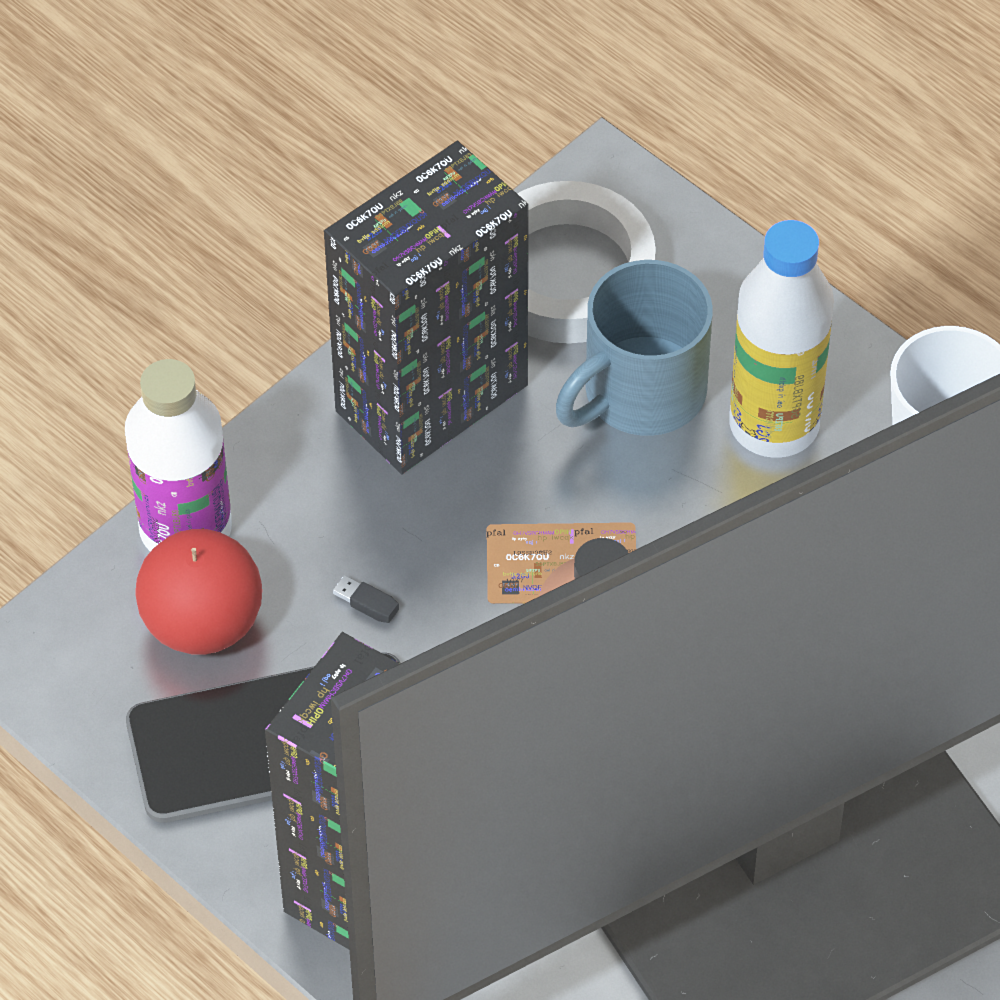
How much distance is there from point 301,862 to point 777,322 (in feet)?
1.344

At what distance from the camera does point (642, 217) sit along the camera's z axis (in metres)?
2.351

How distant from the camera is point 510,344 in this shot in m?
2.261

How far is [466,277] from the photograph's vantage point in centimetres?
217.3

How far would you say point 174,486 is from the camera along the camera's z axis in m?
2.176

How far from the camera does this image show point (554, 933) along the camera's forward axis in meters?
2.000

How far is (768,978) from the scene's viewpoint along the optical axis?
2.079 metres

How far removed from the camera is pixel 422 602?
222.5cm

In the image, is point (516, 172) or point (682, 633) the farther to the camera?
point (516, 172)

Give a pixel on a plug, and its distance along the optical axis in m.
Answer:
(367, 599), 2.215 m

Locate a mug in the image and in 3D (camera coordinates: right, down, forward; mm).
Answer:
[643,350], at (85, -89, 2320)

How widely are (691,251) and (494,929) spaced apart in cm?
56.1

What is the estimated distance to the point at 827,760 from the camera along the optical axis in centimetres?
201.5

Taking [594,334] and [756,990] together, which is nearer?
[756,990]

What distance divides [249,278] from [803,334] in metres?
1.149

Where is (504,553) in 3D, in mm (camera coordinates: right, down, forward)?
(3, 31, 2243)

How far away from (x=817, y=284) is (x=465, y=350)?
0.207 metres

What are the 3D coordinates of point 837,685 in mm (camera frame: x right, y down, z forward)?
(169, 93, 1953)

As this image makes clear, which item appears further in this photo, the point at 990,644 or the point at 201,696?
the point at 201,696
